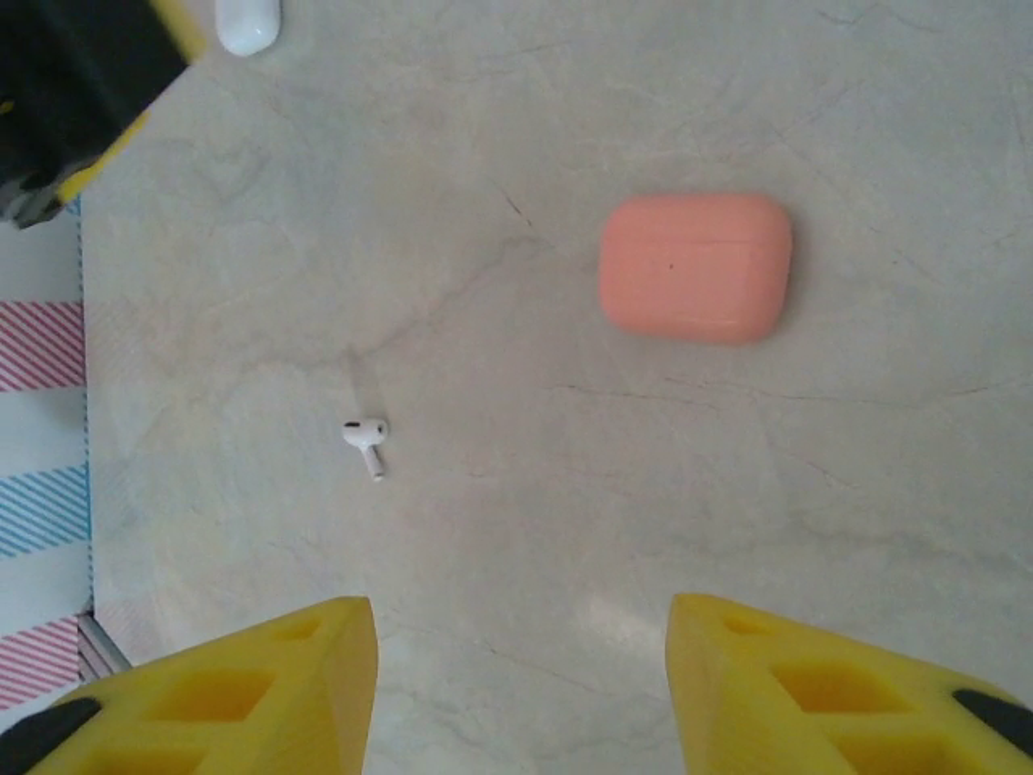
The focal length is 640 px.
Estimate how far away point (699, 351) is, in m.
0.209
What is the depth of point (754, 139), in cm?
19.2
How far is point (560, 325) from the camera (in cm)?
24.4
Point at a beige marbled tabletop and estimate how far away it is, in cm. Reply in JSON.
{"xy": [486, 194], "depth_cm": 26.1}
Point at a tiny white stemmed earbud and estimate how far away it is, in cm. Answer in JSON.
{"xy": [367, 444], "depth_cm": 31.7}
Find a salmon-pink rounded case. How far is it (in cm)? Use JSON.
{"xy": [694, 268], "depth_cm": 18.8}
